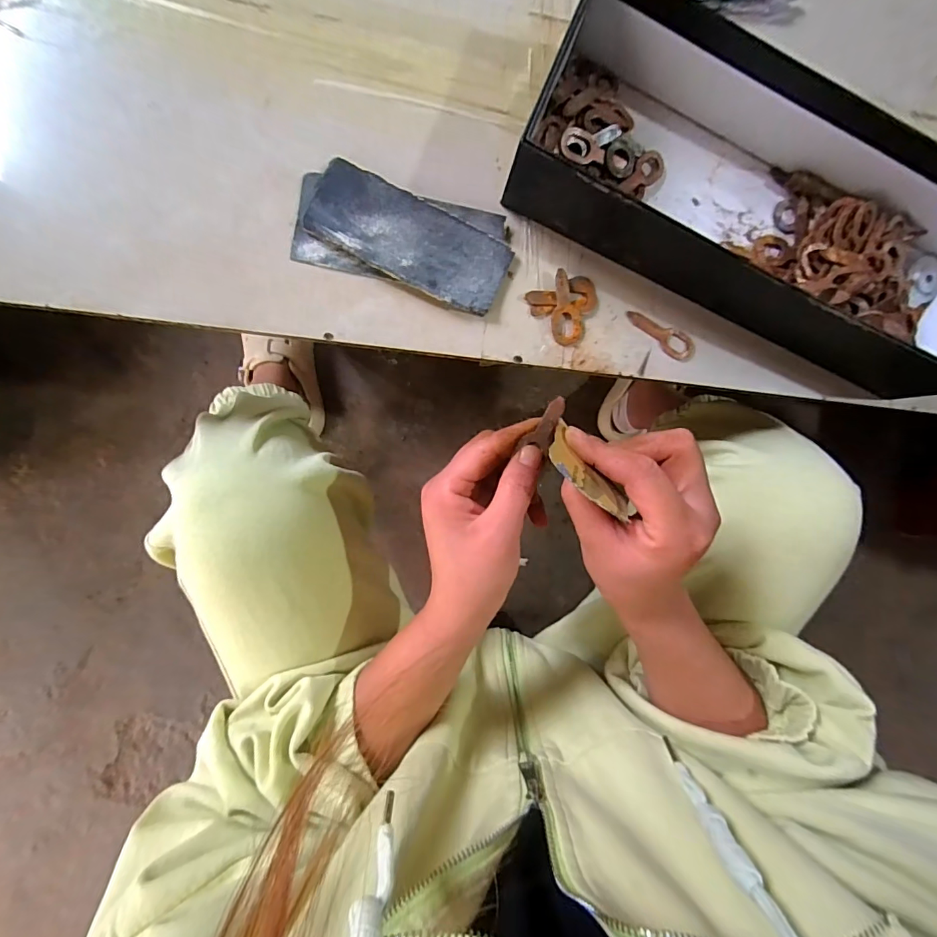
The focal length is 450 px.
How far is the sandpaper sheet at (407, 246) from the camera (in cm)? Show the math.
Edges: (314, 192), (501, 286)
True size: about 14.3 cm
Size in pixels = sqrt((501 - 314)^2 + (286 - 192)^2) = 209 px
Distance from the camera = focal length * true size / size in pixels = 450 * 14.3 / 209 = 30.8 cm
